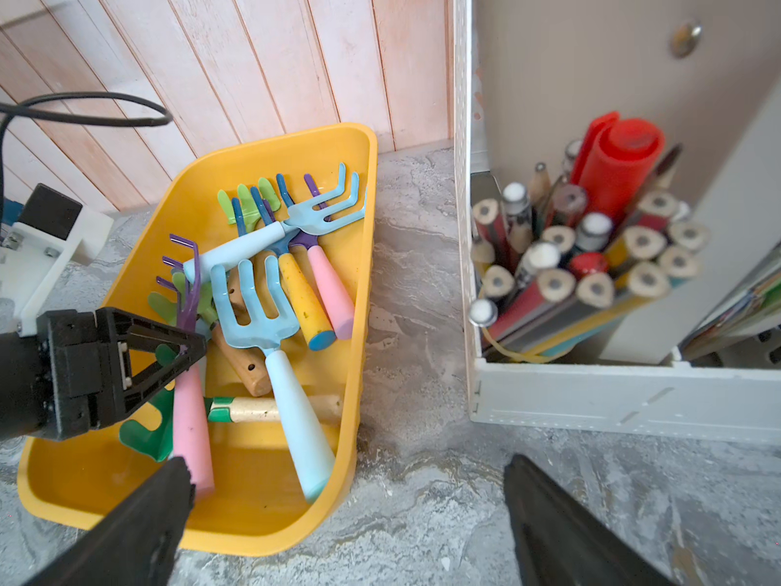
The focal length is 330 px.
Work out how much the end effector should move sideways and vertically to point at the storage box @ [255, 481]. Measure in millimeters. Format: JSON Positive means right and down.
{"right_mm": -73, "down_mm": 146}
